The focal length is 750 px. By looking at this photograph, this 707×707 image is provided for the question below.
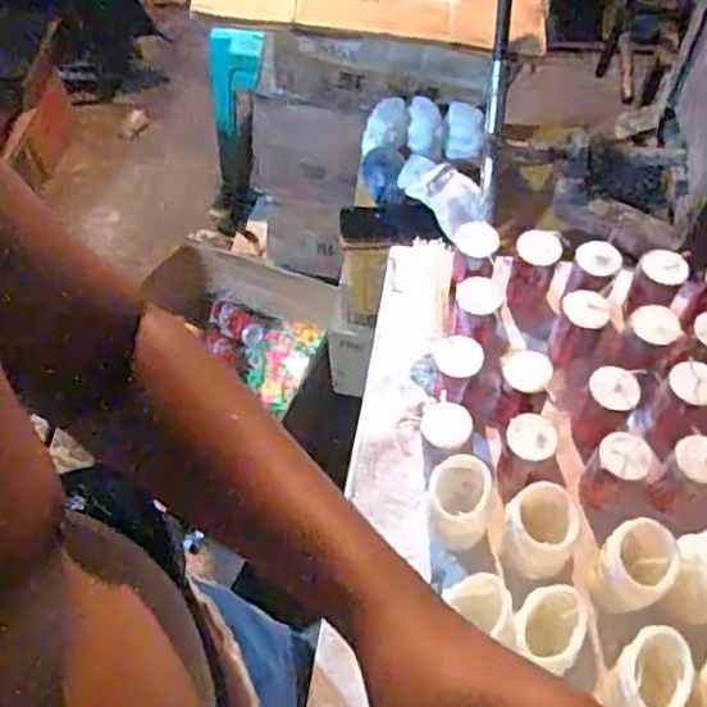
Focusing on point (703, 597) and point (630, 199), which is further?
point (630, 199)

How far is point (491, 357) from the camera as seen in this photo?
860 mm

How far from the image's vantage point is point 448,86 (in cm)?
106.6

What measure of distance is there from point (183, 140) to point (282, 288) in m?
0.728

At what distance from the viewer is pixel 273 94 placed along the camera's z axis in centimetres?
116.9

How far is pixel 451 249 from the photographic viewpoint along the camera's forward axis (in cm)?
95.3

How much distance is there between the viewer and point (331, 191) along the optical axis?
4.126 ft

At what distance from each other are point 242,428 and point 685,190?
760mm

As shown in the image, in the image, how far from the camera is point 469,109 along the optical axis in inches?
40.37

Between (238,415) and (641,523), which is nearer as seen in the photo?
(238,415)

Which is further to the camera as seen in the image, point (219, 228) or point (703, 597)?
point (219, 228)

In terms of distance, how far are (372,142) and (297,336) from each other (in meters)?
0.619

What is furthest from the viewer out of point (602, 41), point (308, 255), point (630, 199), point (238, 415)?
point (602, 41)

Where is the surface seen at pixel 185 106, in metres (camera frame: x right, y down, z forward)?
(-0.450, -0.658, 2.006)

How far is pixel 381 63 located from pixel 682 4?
875 mm

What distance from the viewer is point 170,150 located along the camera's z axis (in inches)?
82.06

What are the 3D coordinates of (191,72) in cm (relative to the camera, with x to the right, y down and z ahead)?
(-42.2, -73.2, 195.6)

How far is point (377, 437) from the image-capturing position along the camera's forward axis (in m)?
0.850

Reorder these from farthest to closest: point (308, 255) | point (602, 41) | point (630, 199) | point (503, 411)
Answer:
1. point (602, 41)
2. point (308, 255)
3. point (630, 199)
4. point (503, 411)

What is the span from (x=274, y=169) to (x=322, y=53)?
262 mm

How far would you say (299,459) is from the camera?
397 millimetres

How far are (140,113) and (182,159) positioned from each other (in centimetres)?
16.1

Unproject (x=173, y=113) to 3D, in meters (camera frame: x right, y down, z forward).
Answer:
(-0.484, -0.646, 2.021)
